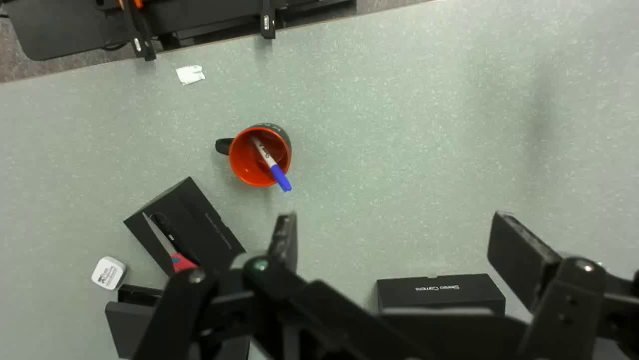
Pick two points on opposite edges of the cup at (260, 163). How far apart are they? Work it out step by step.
Actual size ≈ 9.3 cm
Edges: (246, 128), (269, 185)
Size in the image = √((269 − 246)² + (185 − 128)²) = 61 px
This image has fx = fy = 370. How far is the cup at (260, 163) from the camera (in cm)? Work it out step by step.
Depth = focal length × actual size ÷ size in the image = 370 × 9.3 ÷ 61 = 56.4 cm
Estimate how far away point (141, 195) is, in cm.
64.5
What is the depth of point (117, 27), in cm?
54.9
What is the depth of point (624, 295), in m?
0.109
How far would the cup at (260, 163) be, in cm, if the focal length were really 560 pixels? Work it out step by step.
Depth = focal length × actual size ÷ size in the image = 560 × 9.3 ÷ 61 = 85.4 cm
